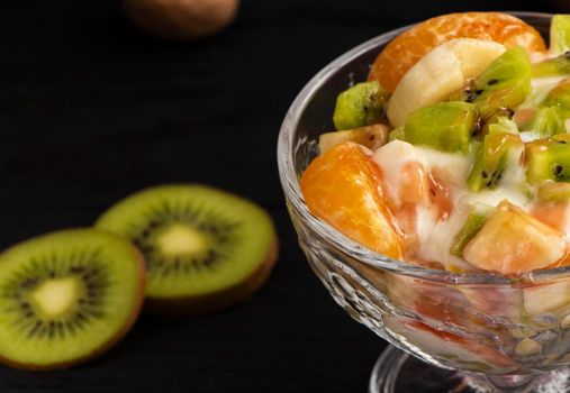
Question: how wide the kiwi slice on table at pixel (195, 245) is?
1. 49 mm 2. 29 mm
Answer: 1

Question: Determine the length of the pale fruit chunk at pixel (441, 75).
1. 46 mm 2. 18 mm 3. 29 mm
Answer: 3

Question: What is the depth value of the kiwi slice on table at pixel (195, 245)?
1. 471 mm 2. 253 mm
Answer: 1

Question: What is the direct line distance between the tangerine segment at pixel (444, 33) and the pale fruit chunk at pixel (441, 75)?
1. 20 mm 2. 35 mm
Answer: 1

